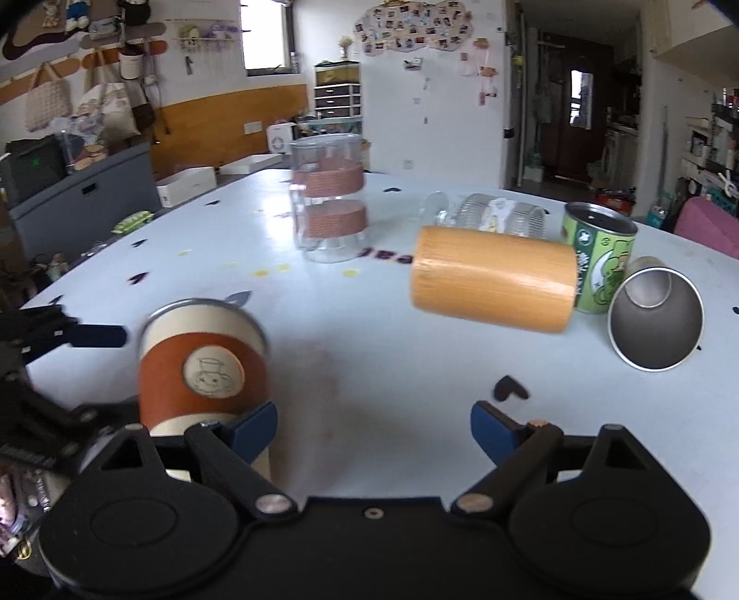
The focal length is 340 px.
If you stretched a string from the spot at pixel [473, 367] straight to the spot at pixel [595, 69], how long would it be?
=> Approximately 4481 mm
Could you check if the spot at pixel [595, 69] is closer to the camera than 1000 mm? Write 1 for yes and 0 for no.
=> 0
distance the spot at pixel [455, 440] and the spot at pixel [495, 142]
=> Approximately 2443 mm
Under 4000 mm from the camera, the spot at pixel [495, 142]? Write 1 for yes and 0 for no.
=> 1
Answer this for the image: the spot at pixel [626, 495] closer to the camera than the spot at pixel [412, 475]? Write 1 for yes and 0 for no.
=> 1
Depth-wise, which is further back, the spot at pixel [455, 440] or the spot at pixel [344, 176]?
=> The spot at pixel [344, 176]
